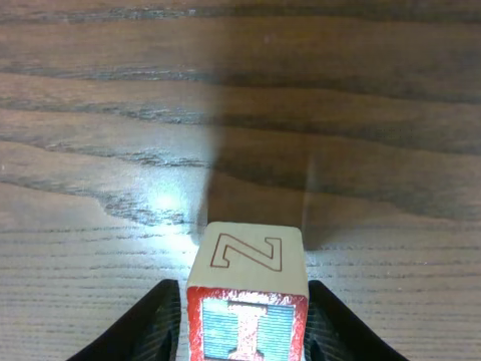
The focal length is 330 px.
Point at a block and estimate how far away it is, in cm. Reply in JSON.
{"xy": [248, 289], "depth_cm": 7.8}
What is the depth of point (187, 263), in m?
0.113
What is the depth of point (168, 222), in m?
0.107
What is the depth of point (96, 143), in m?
0.100
